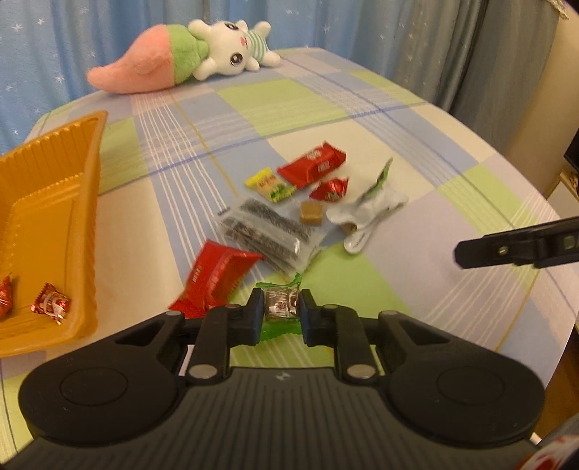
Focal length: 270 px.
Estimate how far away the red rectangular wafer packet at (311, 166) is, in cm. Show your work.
True span ~ 6.3 cm
Edge pixels: (287, 180), (340, 150)
Span in the image = sqrt((340 - 287)**2 + (180 - 150)**2) = 61 px
Depth = focal length * true span / span in the image = 270 * 6.3 / 61 = 27.9 cm
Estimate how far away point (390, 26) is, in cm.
69.9
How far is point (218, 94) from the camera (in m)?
0.411
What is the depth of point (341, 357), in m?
0.067
